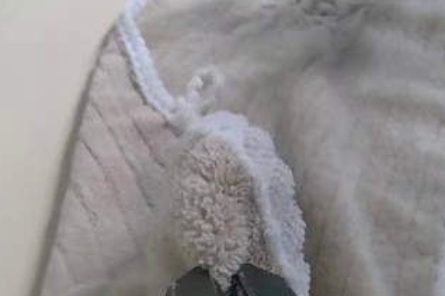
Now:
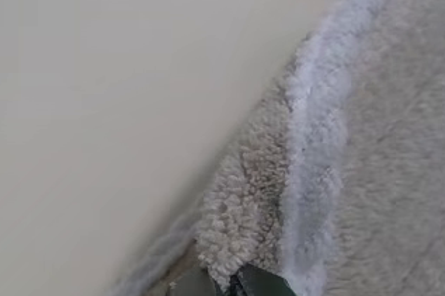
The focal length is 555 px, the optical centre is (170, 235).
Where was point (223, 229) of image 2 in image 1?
moved
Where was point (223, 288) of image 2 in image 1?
on the gripper
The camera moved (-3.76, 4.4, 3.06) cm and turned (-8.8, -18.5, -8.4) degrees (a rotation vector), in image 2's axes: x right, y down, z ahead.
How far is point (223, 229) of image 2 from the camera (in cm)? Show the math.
Same point in image 1: it moved, so can't triangulate
Depth by eye: about 9.7 cm
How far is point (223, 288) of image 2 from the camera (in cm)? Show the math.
Same point in image 1: it moves with the camera, so can't triangulate
Depth by eye: about 8.4 cm
